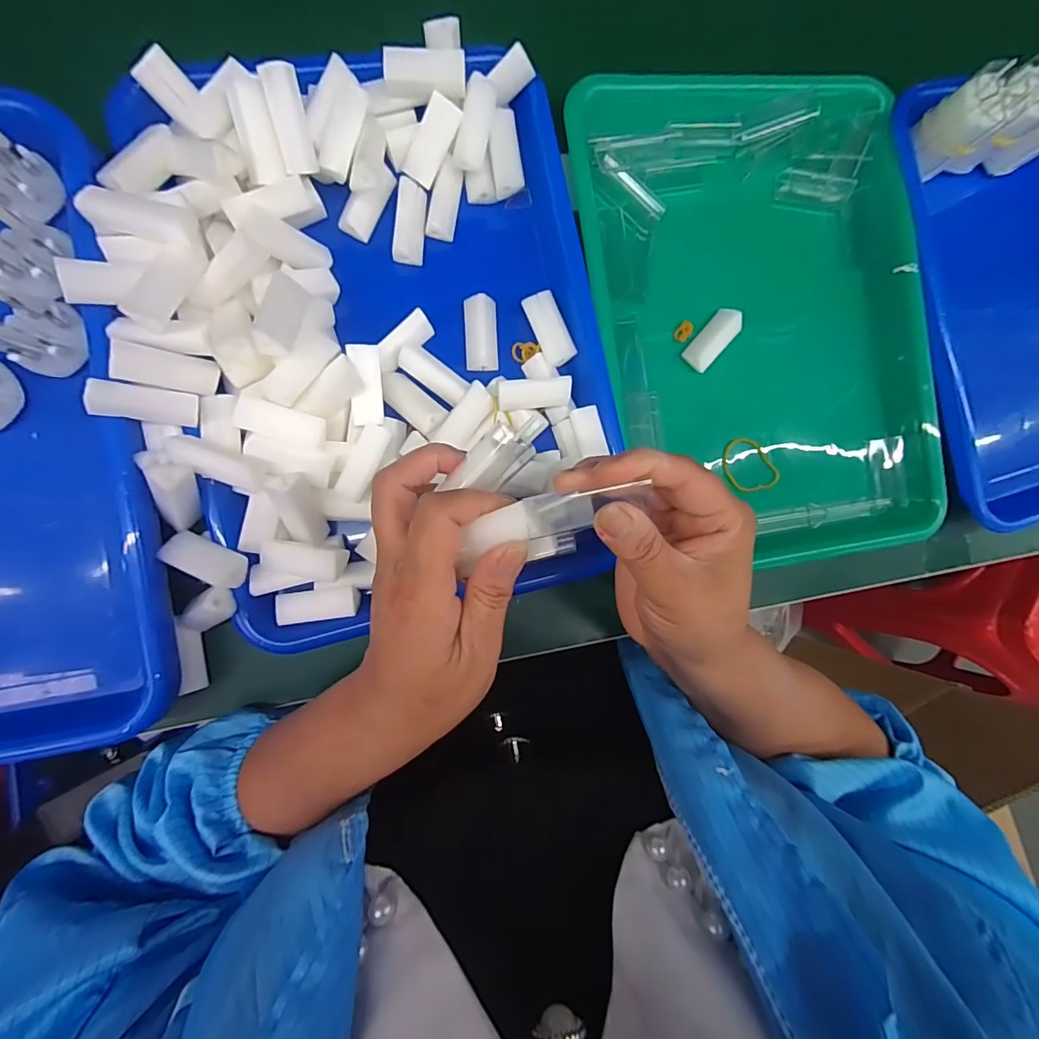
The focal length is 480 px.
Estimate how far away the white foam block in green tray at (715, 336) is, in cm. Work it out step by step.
Endpoints: (739, 310), (689, 366)
Real size ≈ 5.3 cm
Size in the image = √((739 - 689)² + (366 - 310)²) = 75 px
Depth = focal length × real size / size in the image = 480 × 5.3 / 75 = 33.9 cm
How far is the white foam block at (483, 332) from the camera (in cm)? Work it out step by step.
Endpoints: (479, 293), (482, 372)
Real size ≈ 5.1 cm
Size in the image = √((482 - 479)² + (372 - 293)²) = 79 px
Depth = focal length × real size / size in the image = 480 × 5.1 / 79 = 31.0 cm
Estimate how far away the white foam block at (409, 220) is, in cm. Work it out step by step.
Endpoints: (413, 180), (406, 264)
Real size ≈ 5.3 cm
Size in the image = √((413 - 406)² + (264 - 180)²) = 84 px
Depth = focal length × real size / size in the image = 480 × 5.3 / 84 = 30.3 cm
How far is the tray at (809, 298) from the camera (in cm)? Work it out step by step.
Endpoints: (723, 75), (800, 561)
Real size ≈ 35.8 cm
Size in the image = √((800 - 723)² + (561 - 75)²) = 492 px
Depth = focal length × real size / size in the image = 480 × 35.8 / 492 = 34.9 cm
